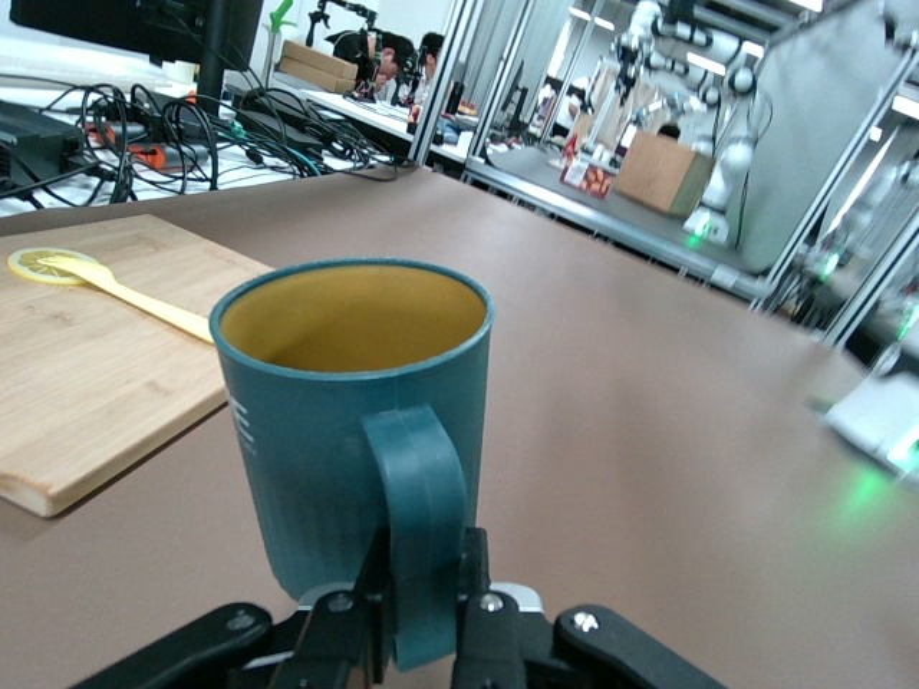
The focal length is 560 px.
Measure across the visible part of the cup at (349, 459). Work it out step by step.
True size ≈ 6.2 cm
Edges: (242, 450), (478, 470)
Apparent size = sqrt((478 - 242)^2 + (470 - 450)^2) = 237 px
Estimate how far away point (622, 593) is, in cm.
35.6
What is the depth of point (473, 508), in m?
0.17
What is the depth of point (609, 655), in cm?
9.9
